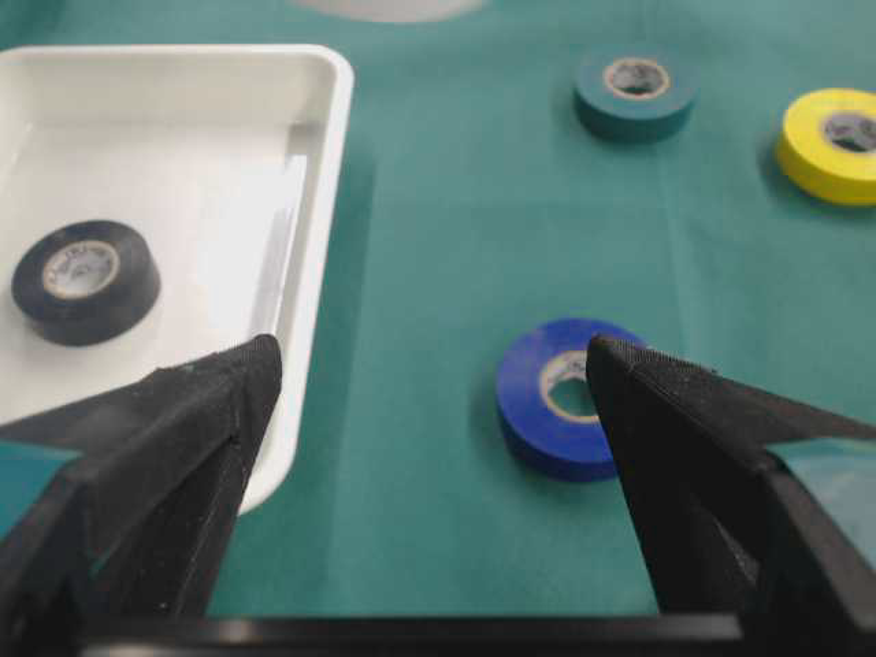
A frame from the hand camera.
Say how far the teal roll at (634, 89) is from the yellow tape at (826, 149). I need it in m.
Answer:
0.113 meters.
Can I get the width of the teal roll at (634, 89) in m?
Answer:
0.069 meters.
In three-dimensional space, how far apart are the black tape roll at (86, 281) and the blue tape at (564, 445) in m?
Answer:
0.247 meters.
